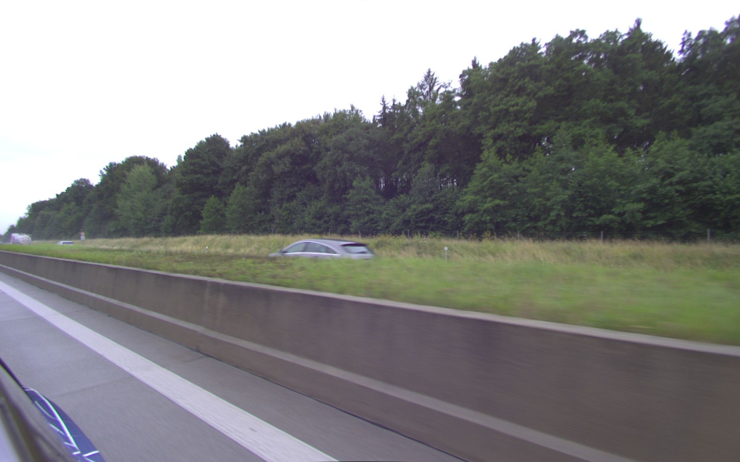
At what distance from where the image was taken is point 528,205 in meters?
34.5

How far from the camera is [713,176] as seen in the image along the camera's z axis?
88.4ft

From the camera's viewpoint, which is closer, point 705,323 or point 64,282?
point 705,323

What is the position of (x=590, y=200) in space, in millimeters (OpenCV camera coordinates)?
(17670, -2232, 30020)

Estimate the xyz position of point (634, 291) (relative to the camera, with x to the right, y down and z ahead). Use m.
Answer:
(2.32, 0.51, 3.30)

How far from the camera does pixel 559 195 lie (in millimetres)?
30871

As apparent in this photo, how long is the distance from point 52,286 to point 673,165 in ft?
116

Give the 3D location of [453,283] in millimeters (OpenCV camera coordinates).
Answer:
(888, 523, 3827)

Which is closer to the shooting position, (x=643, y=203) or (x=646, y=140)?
(x=643, y=203)

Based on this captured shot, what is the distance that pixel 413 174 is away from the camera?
52.8 m

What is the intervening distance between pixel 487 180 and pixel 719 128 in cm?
1761

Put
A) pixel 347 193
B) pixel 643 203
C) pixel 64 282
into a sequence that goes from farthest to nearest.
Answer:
pixel 347 193 → pixel 643 203 → pixel 64 282

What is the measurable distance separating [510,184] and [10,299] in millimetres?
40769

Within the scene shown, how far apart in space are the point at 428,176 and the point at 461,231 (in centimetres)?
877

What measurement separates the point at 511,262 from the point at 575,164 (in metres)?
32.3

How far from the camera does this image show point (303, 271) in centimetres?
646

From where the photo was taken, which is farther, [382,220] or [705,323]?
[382,220]

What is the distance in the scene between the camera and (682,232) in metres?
27.2

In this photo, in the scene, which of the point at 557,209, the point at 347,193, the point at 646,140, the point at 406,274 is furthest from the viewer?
the point at 347,193

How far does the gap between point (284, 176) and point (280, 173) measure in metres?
1.22

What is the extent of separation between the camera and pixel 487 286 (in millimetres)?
3737

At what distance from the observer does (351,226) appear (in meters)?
51.6

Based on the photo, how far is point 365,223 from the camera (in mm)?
47942
